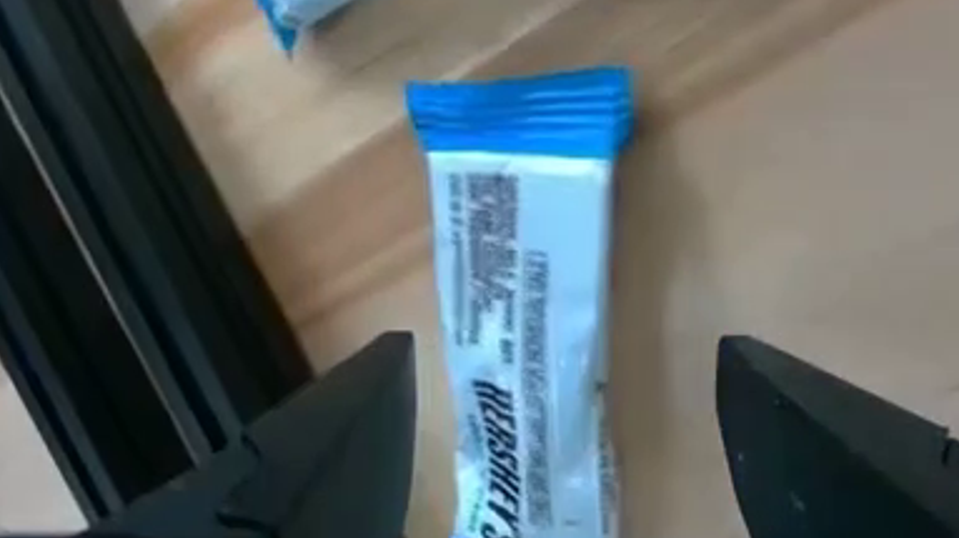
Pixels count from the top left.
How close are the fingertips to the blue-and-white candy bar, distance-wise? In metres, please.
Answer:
Around 0.018 meters.
